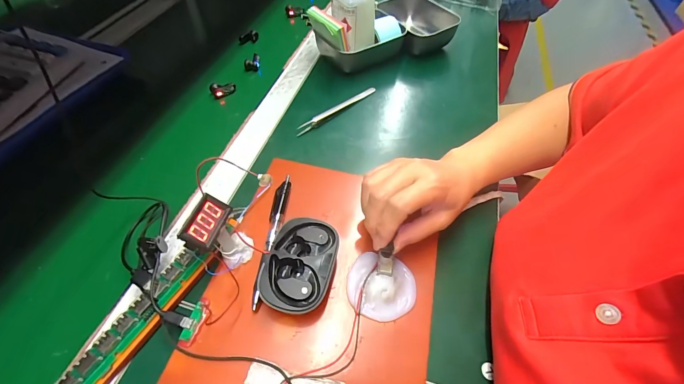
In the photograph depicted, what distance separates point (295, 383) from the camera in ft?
0.821

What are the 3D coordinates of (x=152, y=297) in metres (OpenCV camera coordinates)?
(-0.165, 0.092, 0.282)

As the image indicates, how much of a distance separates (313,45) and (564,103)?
1.309 ft

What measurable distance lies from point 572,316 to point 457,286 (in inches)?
4.99

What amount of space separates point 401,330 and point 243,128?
0.322m

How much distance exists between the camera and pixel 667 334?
0.169m

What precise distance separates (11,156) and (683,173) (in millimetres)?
630

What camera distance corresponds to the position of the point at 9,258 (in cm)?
41.7

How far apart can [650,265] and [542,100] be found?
246 mm

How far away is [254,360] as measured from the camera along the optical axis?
259 millimetres

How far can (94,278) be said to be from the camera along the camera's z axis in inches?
12.40

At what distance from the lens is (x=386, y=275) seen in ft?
0.962

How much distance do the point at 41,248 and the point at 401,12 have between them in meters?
0.632

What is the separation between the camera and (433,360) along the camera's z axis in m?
0.279

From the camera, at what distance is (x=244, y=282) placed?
0.978 ft

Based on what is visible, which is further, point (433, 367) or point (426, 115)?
point (426, 115)

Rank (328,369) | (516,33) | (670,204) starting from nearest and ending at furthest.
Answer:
(670,204) < (328,369) < (516,33)

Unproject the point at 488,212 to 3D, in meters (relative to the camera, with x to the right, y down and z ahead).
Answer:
(0.166, 0.024, 0.367)

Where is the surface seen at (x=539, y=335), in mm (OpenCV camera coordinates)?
(131, 95, 215)

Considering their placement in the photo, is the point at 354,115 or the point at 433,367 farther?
the point at 354,115

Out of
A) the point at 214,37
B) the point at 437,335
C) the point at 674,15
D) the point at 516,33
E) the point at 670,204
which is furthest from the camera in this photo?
the point at 674,15

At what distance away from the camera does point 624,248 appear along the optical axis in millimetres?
203

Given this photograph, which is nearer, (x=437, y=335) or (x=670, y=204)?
(x=670, y=204)
